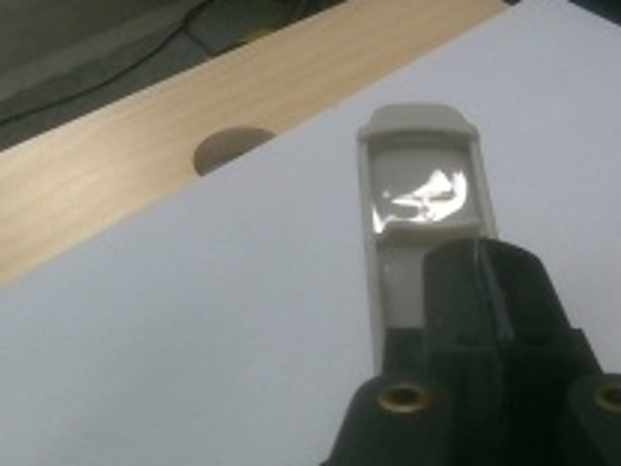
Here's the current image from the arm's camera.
### Could you estimate how far the surface at x=467, y=34 is from the camera? Roughly is fine.
40 cm

### Could you estimate how far the surface at x=595, y=234 is from the camera? Roughly is fine.
28 cm

### Could you estimate how far the surface at x=171, y=207 is from the camera? Roughly is fine.
30 cm

### Could you estimate how far the surface at x=562, y=213 is from the camera? Roughly is fine.
29 cm

### Could you estimate how far the surface at x=264, y=22 is from the camera? Roughly is fine.
170 cm

